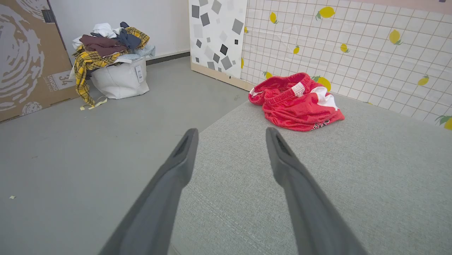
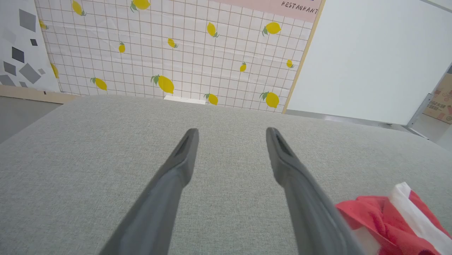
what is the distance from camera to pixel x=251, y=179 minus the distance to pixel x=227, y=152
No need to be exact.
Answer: approximately -4 centimeters
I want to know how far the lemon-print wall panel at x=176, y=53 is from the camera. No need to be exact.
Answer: approximately 83 centimeters
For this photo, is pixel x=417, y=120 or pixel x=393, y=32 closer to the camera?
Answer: pixel x=393, y=32
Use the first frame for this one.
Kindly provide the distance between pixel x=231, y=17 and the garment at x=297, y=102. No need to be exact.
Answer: approximately 102 centimeters
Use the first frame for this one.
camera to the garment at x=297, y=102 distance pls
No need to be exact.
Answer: approximately 35 centimeters
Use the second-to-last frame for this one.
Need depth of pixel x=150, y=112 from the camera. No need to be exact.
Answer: approximately 105 centimeters
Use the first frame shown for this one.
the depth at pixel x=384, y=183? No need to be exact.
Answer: approximately 24 centimeters
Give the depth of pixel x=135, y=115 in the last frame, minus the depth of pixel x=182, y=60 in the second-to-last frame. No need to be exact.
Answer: -157 centimeters
